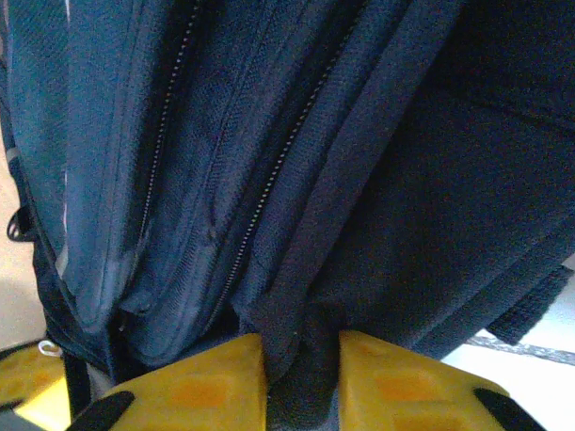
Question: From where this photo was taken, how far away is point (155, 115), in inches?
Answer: 3.4 in

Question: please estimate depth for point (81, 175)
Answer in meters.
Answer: 0.110 m

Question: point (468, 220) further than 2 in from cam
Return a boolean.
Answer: true

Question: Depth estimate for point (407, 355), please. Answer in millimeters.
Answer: 75 mm

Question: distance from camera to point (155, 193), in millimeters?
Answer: 105 mm

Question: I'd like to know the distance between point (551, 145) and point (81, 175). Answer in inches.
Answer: 4.7 in

